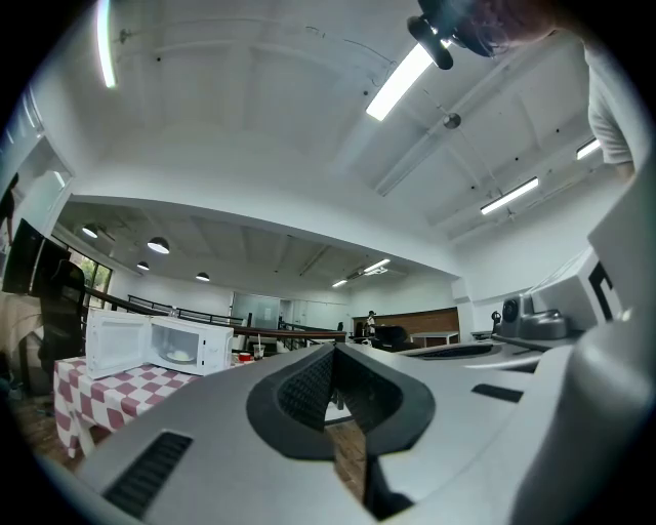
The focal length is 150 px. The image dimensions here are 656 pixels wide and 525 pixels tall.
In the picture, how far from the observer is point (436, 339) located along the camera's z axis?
10.691ft

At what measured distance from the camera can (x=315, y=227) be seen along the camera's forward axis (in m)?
1.89

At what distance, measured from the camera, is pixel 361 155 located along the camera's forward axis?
6.996 feet

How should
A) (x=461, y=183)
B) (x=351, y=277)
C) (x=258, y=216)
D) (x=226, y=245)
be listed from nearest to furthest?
(x=258, y=216), (x=461, y=183), (x=226, y=245), (x=351, y=277)

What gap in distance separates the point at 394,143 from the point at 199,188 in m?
2.72

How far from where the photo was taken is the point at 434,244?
9.779ft

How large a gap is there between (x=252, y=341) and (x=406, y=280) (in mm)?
5676

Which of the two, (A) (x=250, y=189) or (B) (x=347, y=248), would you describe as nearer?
(A) (x=250, y=189)

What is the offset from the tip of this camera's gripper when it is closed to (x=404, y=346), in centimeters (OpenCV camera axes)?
(54.5, 54.6, 90.9)

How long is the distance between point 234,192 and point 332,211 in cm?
129.6

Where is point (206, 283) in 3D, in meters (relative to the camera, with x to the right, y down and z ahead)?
(-4.314, 0.610, 4.549)

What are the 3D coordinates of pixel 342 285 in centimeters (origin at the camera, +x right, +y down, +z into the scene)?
(47.2, 73.5, 575.1)

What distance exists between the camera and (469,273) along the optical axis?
3.06 meters

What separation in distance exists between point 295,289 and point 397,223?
13.699ft

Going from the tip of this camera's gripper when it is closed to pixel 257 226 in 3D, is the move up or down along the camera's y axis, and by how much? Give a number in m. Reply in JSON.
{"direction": "up", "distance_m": 0.531}

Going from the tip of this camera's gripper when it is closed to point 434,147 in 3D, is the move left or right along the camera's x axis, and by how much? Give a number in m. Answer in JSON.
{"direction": "right", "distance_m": 1.462}

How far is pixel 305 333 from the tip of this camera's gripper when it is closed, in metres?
1.51

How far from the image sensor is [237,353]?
1083 mm

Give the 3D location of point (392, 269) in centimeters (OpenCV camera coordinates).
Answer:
(191.7, 9.7, 461.4)

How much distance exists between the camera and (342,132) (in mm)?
1831

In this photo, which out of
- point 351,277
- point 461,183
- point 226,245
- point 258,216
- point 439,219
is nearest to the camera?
point 258,216

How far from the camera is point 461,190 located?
2.26 metres

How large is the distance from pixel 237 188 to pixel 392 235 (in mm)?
2377

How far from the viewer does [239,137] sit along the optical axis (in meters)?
1.82

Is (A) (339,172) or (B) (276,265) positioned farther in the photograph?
(B) (276,265)

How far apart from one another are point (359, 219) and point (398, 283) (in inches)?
141.52

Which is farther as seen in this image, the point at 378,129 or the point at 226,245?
the point at 226,245
